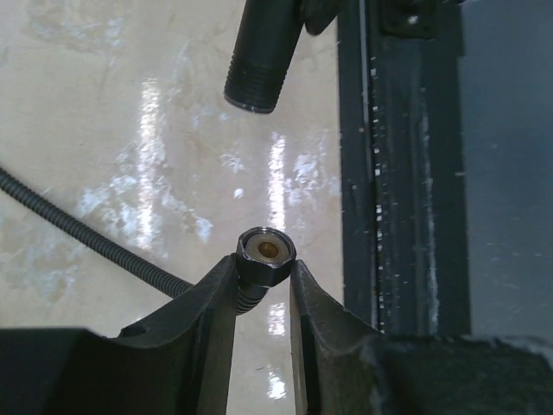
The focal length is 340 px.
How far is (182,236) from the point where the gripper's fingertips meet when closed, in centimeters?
18.4

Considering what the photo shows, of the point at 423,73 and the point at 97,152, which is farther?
the point at 423,73

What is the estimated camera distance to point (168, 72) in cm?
32.2

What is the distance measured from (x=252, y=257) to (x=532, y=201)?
421 millimetres

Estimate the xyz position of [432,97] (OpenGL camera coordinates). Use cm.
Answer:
(17.3, 13.0, -38.5)

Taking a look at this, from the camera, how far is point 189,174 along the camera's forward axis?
1.045 ft

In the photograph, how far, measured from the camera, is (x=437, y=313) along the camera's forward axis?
36.2 cm

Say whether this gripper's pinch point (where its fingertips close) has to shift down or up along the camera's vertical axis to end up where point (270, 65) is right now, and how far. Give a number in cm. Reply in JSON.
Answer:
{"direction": "up", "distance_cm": 7.3}

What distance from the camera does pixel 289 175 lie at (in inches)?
13.52

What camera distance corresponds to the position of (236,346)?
315 mm

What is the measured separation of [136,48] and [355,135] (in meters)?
0.235

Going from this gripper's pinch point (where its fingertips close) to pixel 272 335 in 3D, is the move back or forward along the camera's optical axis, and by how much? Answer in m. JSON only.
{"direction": "forward", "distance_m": 0.176}

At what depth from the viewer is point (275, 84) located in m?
0.118

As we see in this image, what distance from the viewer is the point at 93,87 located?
304 mm

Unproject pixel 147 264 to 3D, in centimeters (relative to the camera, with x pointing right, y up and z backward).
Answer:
(-12.1, -4.8, -30.1)

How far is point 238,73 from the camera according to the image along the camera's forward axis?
11.3 centimetres

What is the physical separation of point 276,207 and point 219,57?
0.160 metres

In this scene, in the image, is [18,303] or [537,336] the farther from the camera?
[537,336]

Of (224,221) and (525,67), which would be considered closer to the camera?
(224,221)

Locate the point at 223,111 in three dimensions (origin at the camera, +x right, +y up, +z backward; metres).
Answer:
(-0.058, 0.098, -0.332)

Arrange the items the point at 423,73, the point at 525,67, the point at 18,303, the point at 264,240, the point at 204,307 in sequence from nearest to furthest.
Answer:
the point at 204,307 → the point at 264,240 → the point at 18,303 → the point at 423,73 → the point at 525,67

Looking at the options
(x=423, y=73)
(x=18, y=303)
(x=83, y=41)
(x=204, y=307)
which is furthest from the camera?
(x=423, y=73)

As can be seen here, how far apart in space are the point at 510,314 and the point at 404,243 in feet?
0.514

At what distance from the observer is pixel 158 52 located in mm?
321

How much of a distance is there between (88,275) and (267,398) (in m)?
0.198

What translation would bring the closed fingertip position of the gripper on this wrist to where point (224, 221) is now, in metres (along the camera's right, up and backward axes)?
(-0.047, 0.013, -0.175)

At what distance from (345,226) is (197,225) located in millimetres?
151
